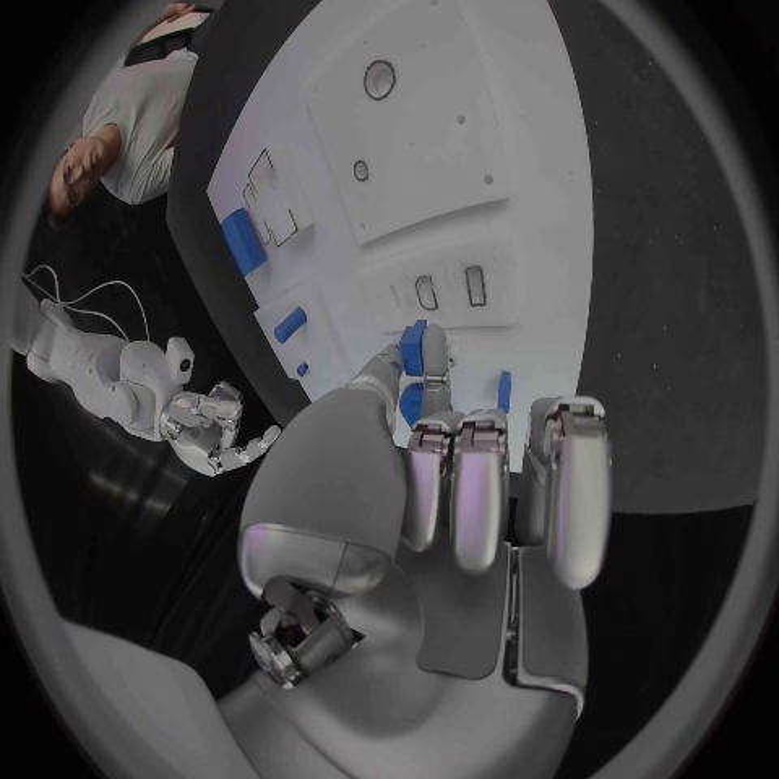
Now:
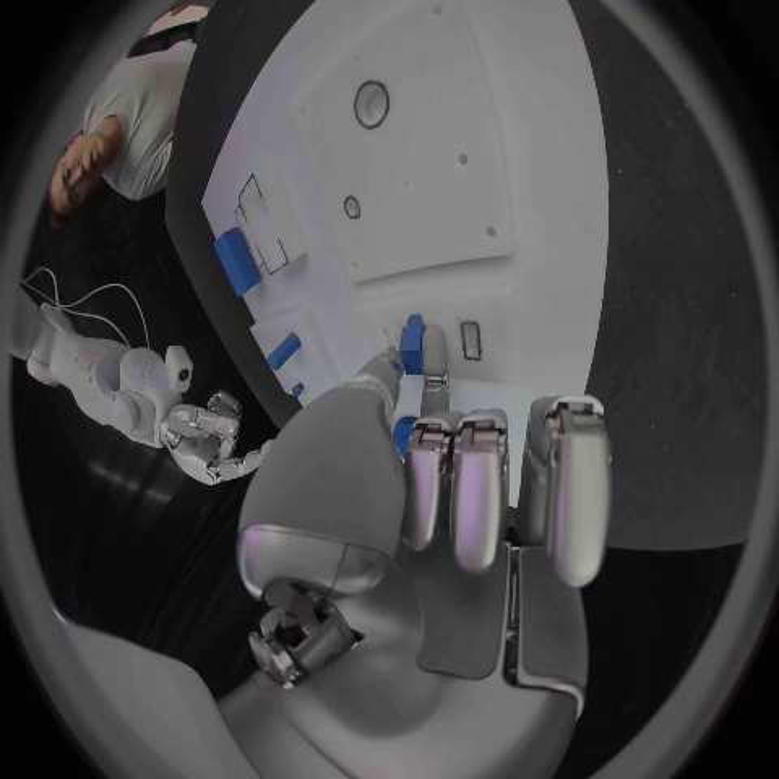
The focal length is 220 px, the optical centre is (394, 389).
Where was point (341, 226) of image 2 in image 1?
[350, 189]
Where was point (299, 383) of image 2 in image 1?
[303, 363]
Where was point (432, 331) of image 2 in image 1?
[439, 279]
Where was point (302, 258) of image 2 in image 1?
[310, 229]
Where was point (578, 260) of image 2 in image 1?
[568, 201]
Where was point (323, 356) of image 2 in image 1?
[329, 327]
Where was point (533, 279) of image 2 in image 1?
[529, 222]
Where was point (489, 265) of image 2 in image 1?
[488, 213]
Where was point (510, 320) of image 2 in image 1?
[511, 261]
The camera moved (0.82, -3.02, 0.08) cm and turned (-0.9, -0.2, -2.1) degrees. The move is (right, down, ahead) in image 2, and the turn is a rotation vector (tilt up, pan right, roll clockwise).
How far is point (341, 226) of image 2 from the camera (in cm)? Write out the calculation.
In image 1: (350, 189)
Lens distortion: too large to triangulate
Depth ~ 12.9 cm
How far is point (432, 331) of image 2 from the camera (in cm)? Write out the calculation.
In image 1: (439, 279)
Lens distortion: too large to triangulate
Depth ~ 13.4 cm
